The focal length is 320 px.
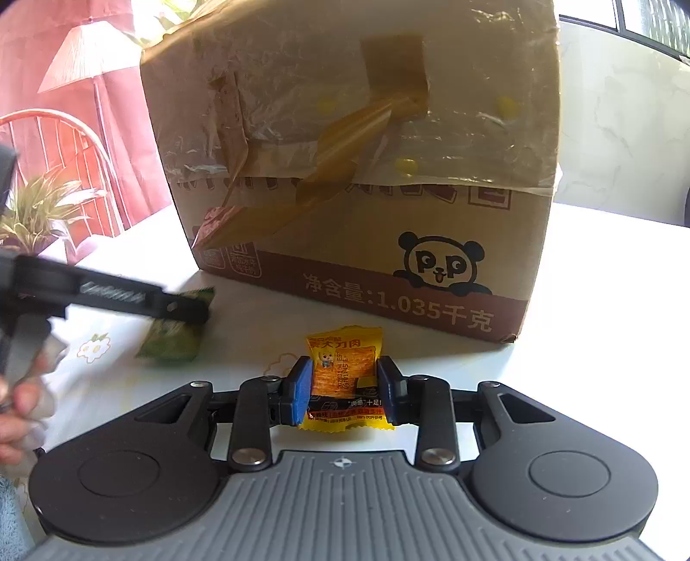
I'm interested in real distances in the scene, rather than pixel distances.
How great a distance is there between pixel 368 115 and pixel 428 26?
52 millimetres

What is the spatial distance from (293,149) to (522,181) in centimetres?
11.8

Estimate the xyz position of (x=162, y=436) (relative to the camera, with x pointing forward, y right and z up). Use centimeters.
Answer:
(5.7, -3.9, -3.3)

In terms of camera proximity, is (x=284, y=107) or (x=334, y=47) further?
(x=284, y=107)

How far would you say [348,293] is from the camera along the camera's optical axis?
0.21 metres

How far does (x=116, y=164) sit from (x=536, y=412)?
0.67m

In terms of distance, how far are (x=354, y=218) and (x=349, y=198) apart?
0.01 meters

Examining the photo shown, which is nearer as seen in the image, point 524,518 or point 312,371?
point 524,518

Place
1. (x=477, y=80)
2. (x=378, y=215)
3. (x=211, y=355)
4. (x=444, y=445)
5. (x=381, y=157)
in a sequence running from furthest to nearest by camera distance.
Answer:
1. (x=211, y=355)
2. (x=378, y=215)
3. (x=381, y=157)
4. (x=477, y=80)
5. (x=444, y=445)

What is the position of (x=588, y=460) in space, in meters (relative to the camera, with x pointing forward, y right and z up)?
(0.044, 0.050, -0.036)

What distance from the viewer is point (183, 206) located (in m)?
0.26

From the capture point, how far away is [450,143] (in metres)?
0.12

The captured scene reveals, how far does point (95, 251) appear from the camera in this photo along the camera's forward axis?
427 millimetres

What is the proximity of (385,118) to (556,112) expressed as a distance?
77 mm

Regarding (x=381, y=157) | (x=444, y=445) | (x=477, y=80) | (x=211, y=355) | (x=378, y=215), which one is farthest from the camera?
(x=211, y=355)

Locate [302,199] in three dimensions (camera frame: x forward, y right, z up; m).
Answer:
(0.170, -0.022, 0.046)

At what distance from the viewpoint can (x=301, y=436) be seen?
143mm

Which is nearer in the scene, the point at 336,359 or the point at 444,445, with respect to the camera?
the point at 444,445

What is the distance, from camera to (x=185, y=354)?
196mm

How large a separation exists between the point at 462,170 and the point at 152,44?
0.25 meters

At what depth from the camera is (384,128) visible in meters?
0.14

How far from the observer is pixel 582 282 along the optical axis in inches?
8.13

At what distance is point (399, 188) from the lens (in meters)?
0.15
